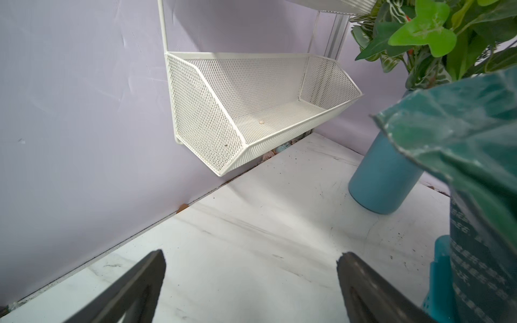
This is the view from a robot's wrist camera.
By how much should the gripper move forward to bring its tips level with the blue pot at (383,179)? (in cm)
21.7 centimeters forward.
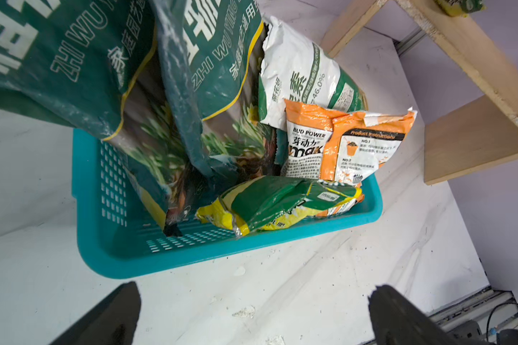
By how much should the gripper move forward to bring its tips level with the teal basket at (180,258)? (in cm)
8.3 centimeters forward.
